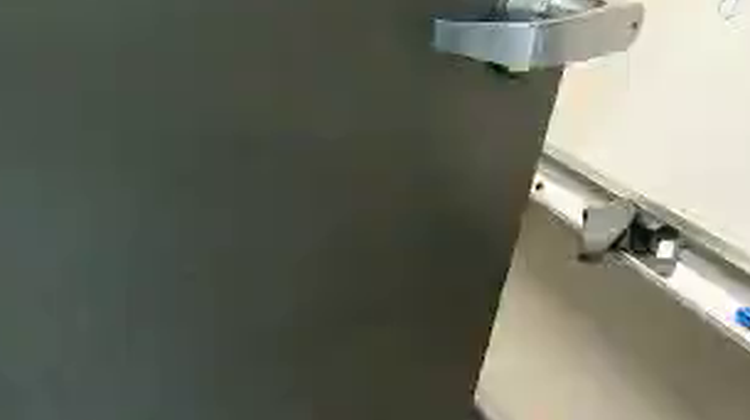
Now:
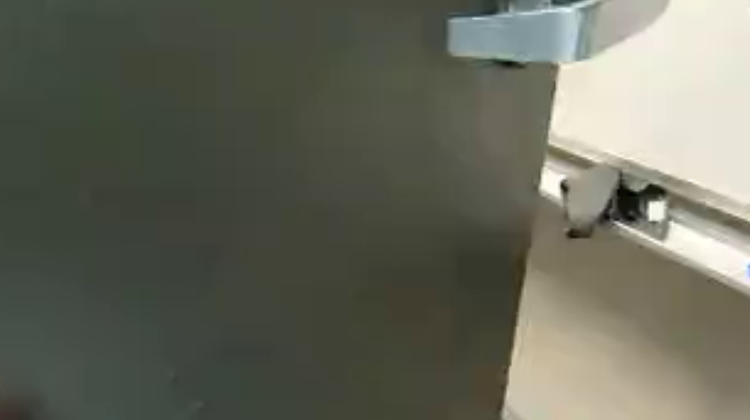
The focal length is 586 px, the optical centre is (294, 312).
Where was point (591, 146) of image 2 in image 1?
[617, 180]
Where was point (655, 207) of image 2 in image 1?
[665, 246]
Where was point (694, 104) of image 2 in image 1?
[715, 155]
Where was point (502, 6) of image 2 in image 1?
[501, 22]
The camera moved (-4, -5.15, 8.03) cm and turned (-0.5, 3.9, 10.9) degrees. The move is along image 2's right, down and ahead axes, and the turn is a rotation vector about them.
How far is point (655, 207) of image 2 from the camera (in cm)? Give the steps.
Same point in image 1: (665, 246)
Lens distortion: small
Without the rotation = (665, 246) rotated by (0.5, -3.9, -10.9) degrees = (593, 181)
Disparity in x = 593 − 655 = -62 px
Pixels from centre = 593 − 294 = 299 px
Depth = (focal length × move right − pixels from centre × move ahead) ÷ disparity = (586 × (-4) − 299 × 8.03) ÷ (-62) = (-2344 − 2400.97) ÷ (-62) = -4744.97 ÷ (-62) = 76.5 cm
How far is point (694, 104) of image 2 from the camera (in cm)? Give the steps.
Same point in image 1: (715, 155)
Lens distortion: small
Without the rotation = (715, 155) rotated by (0.5, -3.9, -10.9) degrees = (623, 86)
Disparity in x = 623 − 694 = -71 px
Pixels from centre = 623 − 294 = 329 px
Depth = (focal length × move right − pixels from centre × move ahead) ÷ disparity = (586 × (-4) − 329 × 8.03) ÷ (-71) = (-2344 − 2641.87) ÷ (-71) = -4985.87 ÷ (-71) = 70.2 cm
